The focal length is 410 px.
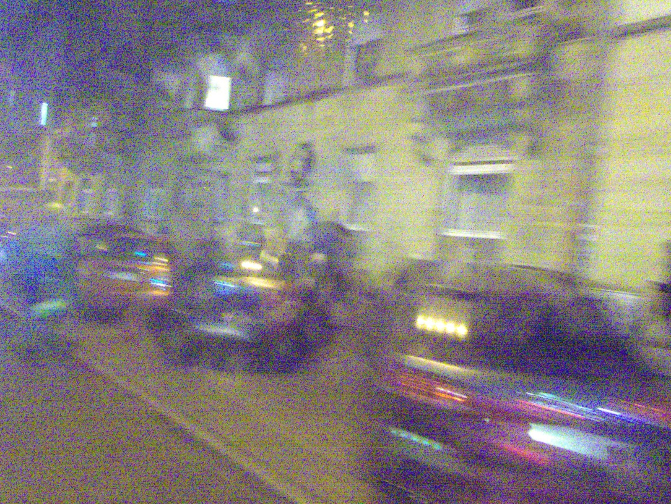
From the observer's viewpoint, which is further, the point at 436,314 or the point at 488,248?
the point at 488,248

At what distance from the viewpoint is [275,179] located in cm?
1313

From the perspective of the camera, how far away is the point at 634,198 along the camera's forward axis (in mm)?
6978

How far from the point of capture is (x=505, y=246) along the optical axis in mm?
8284

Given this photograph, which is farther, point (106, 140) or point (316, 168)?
point (106, 140)

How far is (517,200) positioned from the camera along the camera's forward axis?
8.20 m

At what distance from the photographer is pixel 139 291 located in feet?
21.1

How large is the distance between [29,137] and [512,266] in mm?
34711

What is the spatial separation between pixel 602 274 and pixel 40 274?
8.24 meters

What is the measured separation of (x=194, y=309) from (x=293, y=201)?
8.45 m

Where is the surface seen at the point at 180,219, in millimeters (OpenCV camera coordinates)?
(-6293, -1255, 16987)

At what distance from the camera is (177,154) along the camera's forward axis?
684 inches

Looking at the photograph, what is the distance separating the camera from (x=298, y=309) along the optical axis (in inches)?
189

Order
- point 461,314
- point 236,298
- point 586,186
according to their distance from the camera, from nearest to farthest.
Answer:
point 461,314 < point 236,298 < point 586,186

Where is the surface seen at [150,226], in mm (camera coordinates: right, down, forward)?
(-8200, -1095, 18524)

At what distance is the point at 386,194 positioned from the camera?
33.8 feet

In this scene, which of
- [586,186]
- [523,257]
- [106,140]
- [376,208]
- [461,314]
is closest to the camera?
[461,314]

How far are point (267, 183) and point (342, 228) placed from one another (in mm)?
4953

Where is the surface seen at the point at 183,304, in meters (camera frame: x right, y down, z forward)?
(-1.72, 0.58, 4.72)

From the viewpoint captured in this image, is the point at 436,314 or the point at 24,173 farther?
the point at 24,173

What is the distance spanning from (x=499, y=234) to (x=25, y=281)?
315 inches

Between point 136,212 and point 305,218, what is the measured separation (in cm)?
1025

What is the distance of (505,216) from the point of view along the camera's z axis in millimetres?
9135
